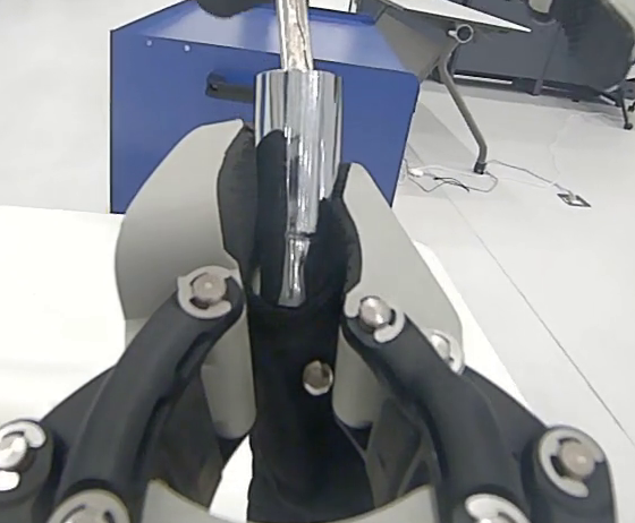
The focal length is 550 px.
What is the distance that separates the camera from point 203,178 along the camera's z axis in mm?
103

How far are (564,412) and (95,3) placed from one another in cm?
547.2

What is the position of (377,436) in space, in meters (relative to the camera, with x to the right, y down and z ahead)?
(0.009, 0.027, 0.089)

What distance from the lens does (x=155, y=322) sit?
3.29 inches

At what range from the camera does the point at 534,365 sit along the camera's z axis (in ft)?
5.194

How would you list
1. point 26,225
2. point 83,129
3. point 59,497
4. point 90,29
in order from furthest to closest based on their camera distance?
point 90,29 → point 83,129 → point 26,225 → point 59,497

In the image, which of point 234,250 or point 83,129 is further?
point 83,129

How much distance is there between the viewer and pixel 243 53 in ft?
2.177

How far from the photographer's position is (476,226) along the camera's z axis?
2.244 m

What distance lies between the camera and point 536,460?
0.078 m

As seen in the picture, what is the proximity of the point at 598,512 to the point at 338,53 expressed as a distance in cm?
75.5

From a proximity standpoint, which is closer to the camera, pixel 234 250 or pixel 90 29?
pixel 234 250

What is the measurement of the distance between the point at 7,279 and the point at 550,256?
6.543 ft

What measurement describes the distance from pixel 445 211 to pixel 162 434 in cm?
230.9

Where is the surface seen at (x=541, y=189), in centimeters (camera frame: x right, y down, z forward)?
(110.2, -35.2, 268.1)

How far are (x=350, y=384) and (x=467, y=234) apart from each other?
215.7 cm

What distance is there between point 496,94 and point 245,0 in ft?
14.498

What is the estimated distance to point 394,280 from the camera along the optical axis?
3.83 inches

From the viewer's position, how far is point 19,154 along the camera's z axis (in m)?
2.086

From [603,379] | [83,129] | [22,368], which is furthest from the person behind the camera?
[83,129]

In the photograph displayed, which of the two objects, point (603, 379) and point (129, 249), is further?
point (603, 379)

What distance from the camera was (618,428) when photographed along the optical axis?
142.7cm

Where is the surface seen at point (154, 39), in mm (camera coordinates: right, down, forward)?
(-209, -283, 654)
